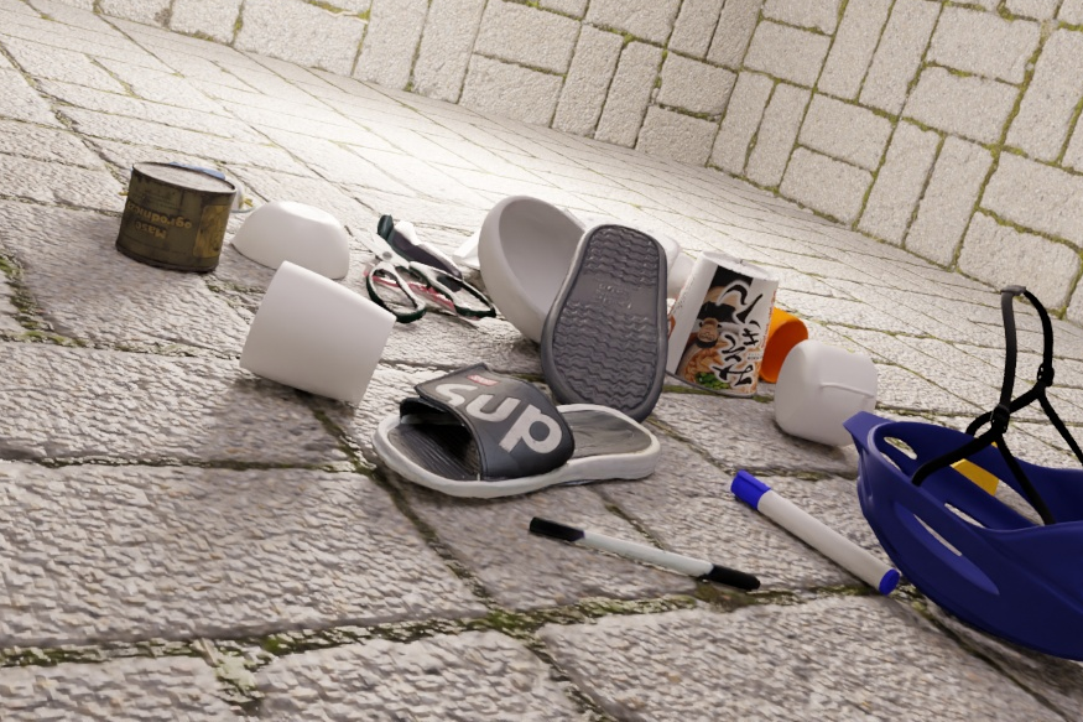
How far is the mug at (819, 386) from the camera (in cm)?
107.1
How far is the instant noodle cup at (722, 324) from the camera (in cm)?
118.7
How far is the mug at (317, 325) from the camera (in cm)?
81.9
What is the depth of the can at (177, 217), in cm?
99.9
